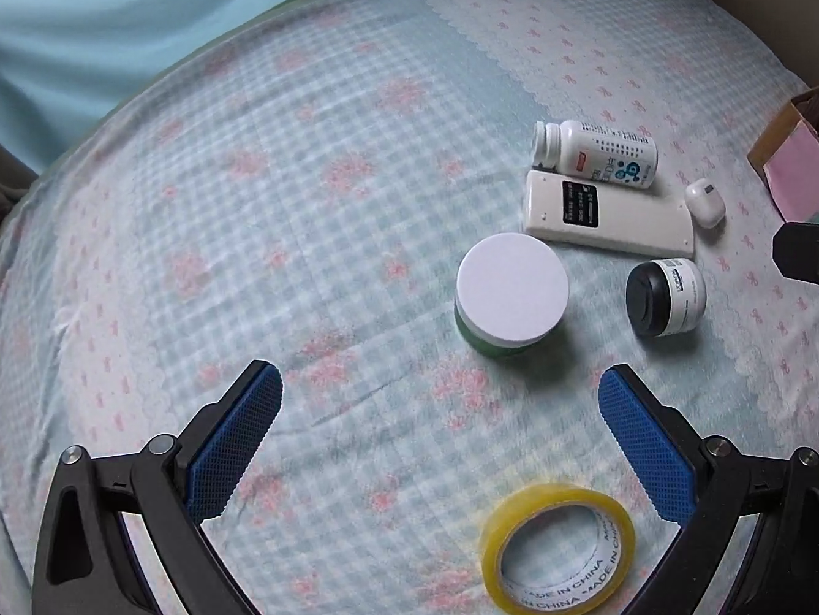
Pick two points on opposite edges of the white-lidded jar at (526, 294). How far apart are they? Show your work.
True size ≈ 6.8 cm
Edges: (456, 294), (568, 294)
Apparent size = 568 − 456 = 112 px
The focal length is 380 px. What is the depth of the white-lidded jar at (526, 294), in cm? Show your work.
Depth = focal length × true size / apparent size = 380 × 6.8 / 112 = 23.1 cm
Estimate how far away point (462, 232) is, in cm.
29.0
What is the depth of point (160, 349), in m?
0.254
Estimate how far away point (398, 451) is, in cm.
22.8
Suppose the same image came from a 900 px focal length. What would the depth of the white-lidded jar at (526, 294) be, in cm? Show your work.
Depth = focal length × true size / apparent size = 900 × 6.8 / 112 = 54.6 cm
